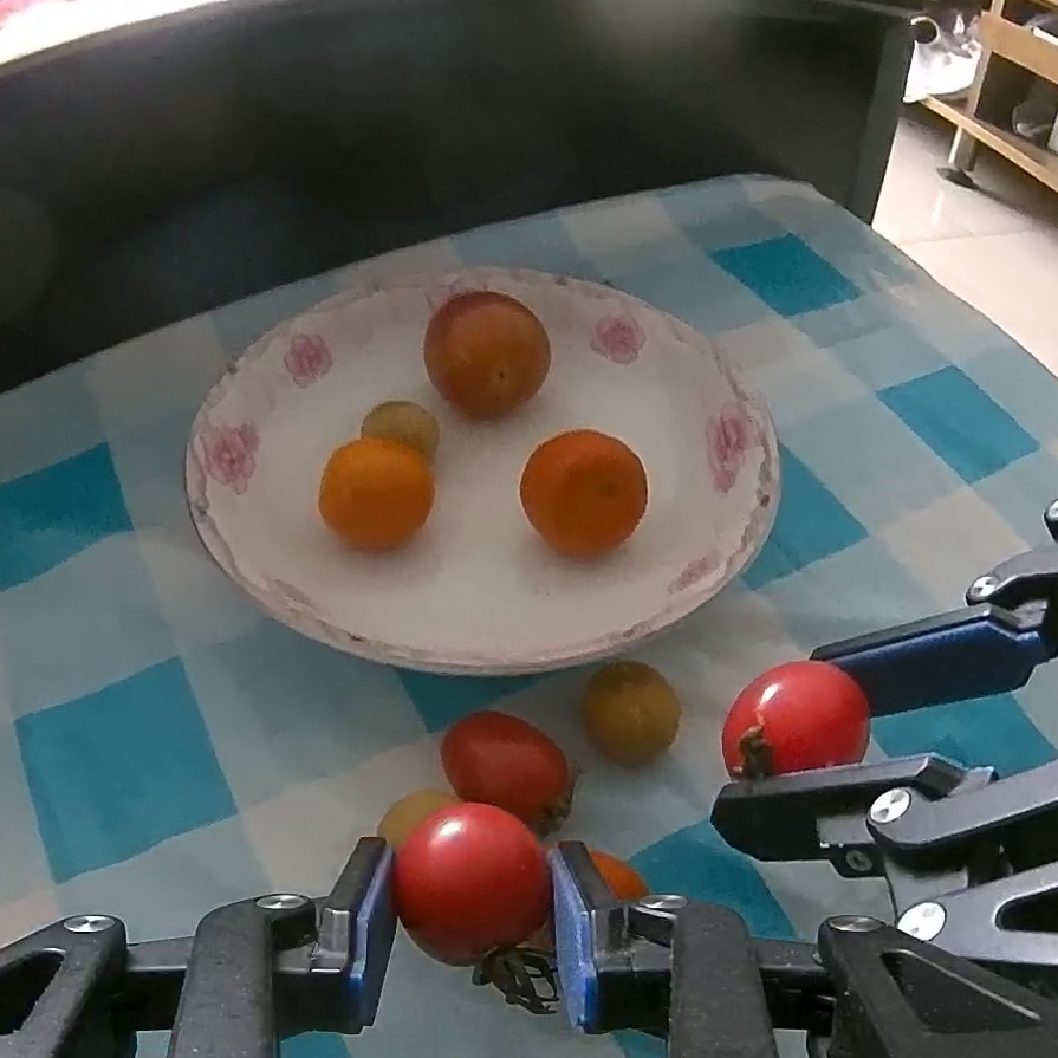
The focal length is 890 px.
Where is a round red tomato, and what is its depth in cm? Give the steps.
Location: (467, 880)
Endpoints: (444, 807), (497, 949)
Apparent size = √((497 - 444)² + (949 - 807)²) = 152 px
Real size ≈ 2.5 cm
Depth = focal length × real size / apparent size = 890 × 2.5 / 152 = 14.6 cm
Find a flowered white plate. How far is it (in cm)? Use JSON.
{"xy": [244, 453], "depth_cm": 27.2}
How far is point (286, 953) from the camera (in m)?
0.106
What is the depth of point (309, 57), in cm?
26.8
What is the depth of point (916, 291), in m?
0.366
